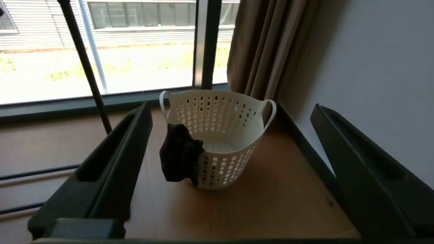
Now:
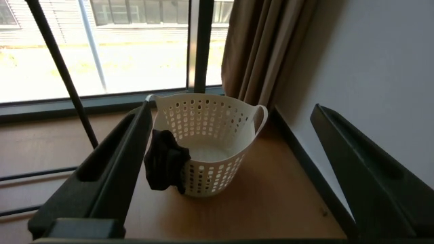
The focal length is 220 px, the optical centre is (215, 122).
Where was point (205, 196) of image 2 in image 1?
[216, 188]
